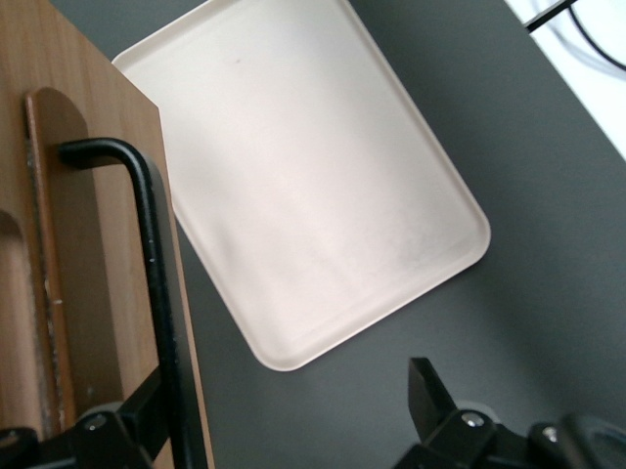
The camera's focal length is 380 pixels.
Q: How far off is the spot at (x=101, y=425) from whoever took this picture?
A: 9.7 cm
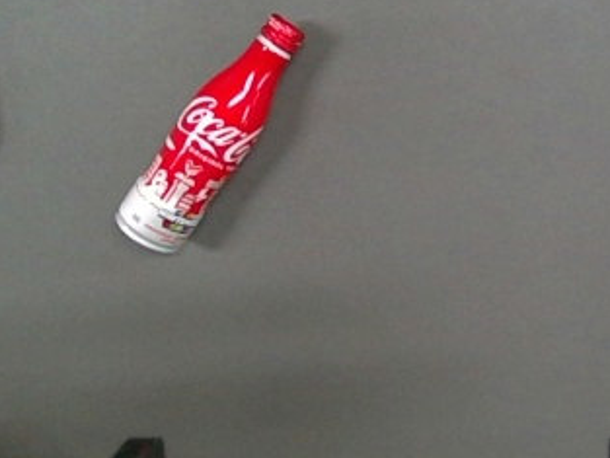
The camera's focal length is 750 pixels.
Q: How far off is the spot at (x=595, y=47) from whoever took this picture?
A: 52.0 cm
